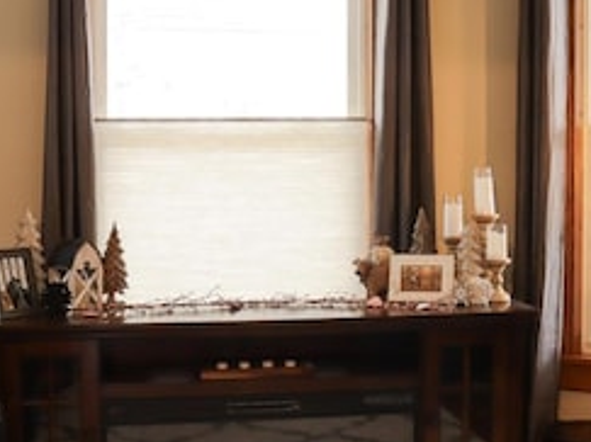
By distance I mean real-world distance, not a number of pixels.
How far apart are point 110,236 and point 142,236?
9.7 inches

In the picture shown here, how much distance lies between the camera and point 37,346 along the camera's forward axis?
4.27 m

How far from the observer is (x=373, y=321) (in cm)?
438

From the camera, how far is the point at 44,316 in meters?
4.40

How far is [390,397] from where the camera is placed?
14.7 ft

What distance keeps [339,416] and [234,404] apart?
36cm

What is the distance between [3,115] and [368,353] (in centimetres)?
159

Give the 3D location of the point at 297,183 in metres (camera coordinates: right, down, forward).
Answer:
(0.01, -0.14, 4.95)

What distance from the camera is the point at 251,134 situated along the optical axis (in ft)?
16.1

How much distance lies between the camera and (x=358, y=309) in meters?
4.55

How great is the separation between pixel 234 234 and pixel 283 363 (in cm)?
65

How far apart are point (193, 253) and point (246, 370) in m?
0.64

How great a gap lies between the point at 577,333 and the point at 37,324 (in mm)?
2048

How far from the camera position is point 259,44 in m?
4.94

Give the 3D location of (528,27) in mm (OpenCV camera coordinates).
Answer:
(871, -721, 4857)

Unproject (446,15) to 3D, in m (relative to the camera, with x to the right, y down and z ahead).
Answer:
(0.58, -0.79, 5.02)

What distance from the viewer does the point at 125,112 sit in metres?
4.88

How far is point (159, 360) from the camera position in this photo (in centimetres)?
454
